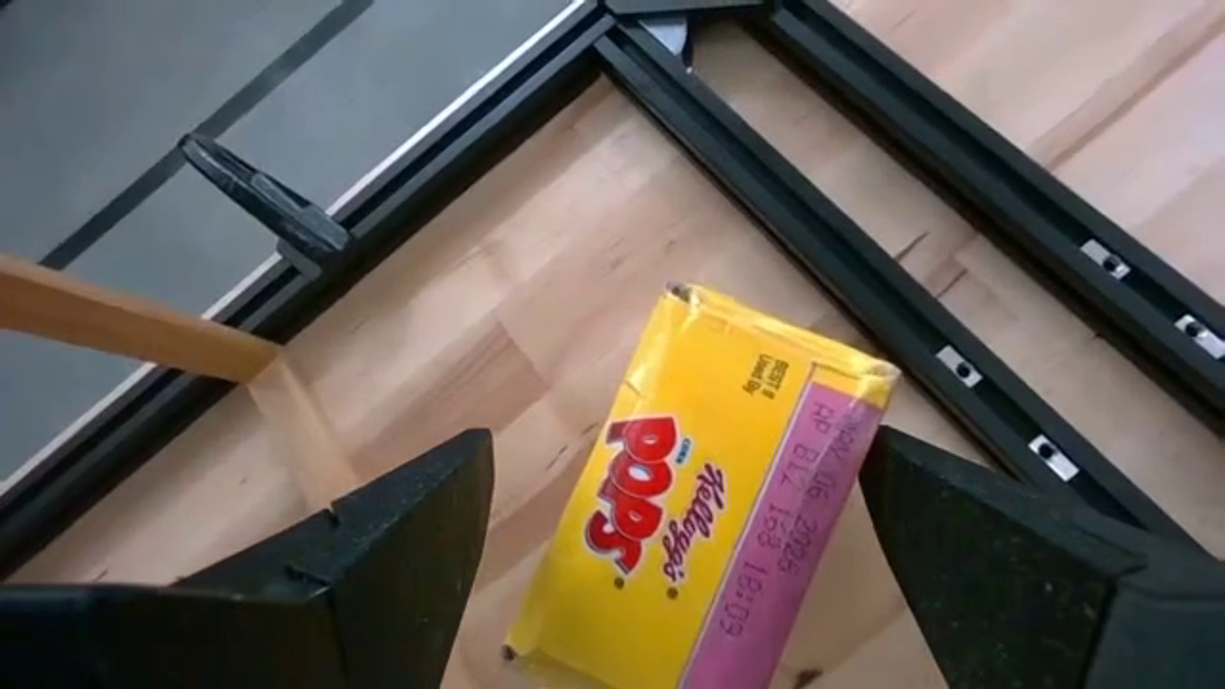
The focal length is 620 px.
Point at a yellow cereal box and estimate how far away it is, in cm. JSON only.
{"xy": [674, 575], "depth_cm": 10.3}
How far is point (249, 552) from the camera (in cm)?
6.3
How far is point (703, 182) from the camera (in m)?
0.246
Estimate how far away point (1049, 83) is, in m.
0.222
